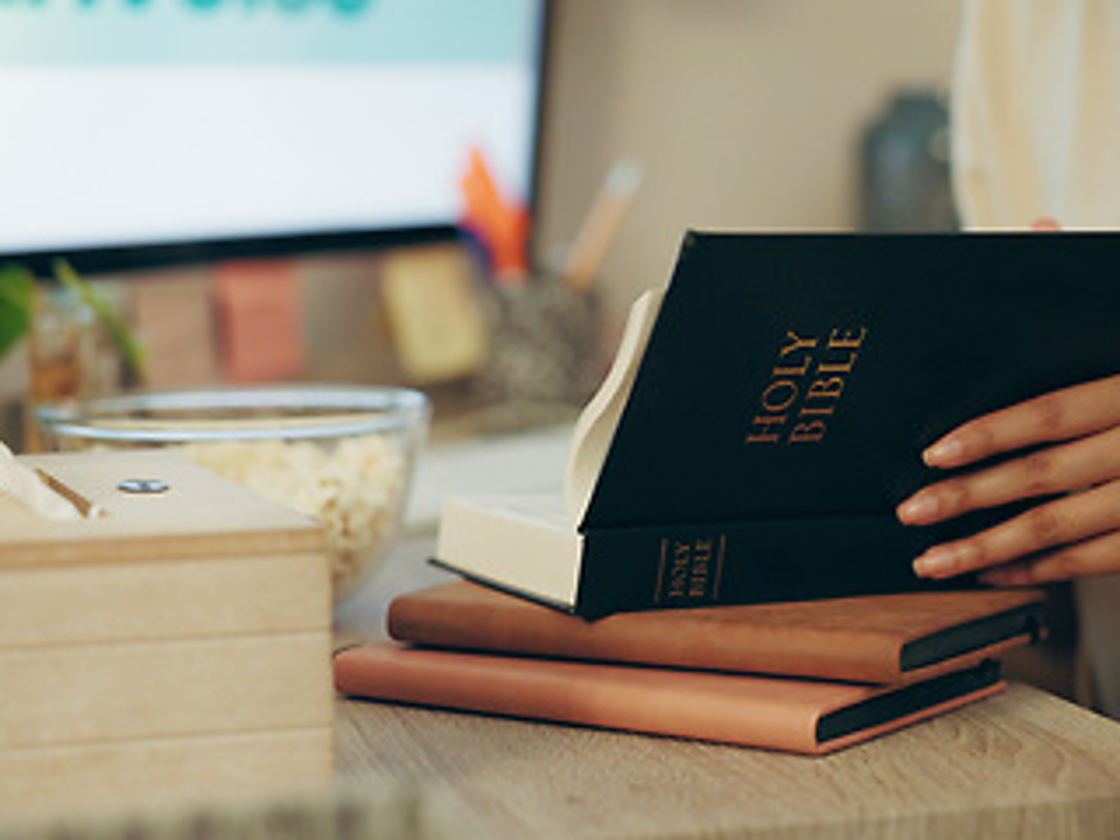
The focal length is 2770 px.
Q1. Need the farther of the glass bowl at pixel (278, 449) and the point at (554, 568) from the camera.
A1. the glass bowl at pixel (278, 449)

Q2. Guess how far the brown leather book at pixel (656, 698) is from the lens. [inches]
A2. roughly 33.6in

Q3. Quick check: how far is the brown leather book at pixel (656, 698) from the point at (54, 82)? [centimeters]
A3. roughly 59.4cm

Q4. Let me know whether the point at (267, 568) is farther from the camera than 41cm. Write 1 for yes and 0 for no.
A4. 1

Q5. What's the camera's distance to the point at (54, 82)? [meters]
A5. roughly 1.303m

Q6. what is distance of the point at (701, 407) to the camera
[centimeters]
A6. roughly 83.5cm

